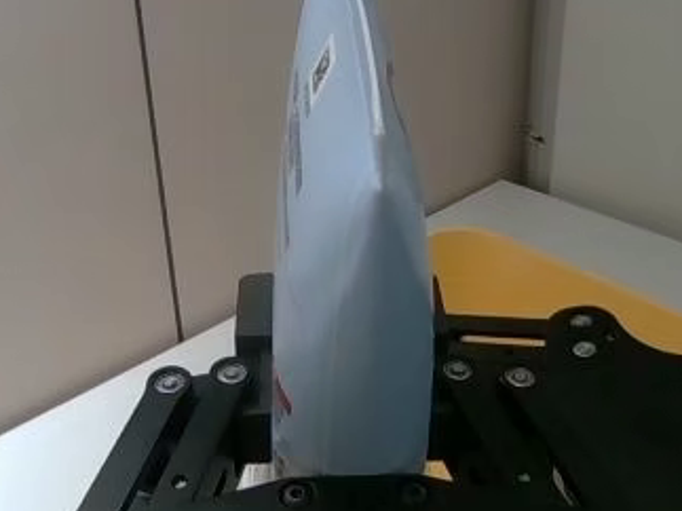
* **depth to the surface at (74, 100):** 53 cm
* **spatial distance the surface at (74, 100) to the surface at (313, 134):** 45 cm
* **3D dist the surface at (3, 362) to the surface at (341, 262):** 51 cm
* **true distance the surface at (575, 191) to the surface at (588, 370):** 74 cm
